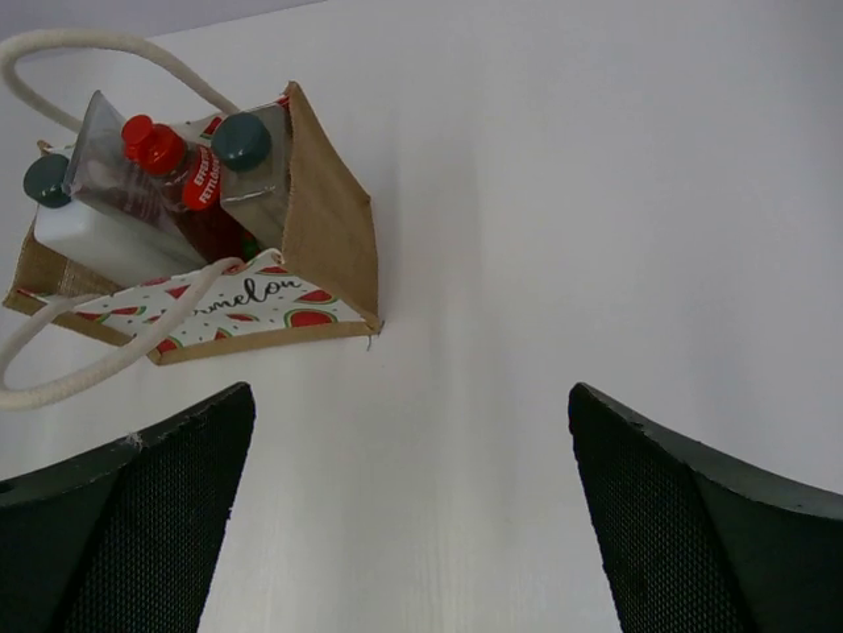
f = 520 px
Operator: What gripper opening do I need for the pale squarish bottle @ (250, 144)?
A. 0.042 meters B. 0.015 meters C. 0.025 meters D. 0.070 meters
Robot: A
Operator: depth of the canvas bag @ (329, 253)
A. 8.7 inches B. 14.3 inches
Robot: B
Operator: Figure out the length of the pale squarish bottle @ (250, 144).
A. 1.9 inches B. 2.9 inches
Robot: B
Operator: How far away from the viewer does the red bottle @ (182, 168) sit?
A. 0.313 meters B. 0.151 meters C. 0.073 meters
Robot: A
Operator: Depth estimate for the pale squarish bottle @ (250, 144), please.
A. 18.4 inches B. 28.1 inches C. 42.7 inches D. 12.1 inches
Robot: D
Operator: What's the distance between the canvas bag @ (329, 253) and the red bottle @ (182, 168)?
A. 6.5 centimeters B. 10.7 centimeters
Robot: B
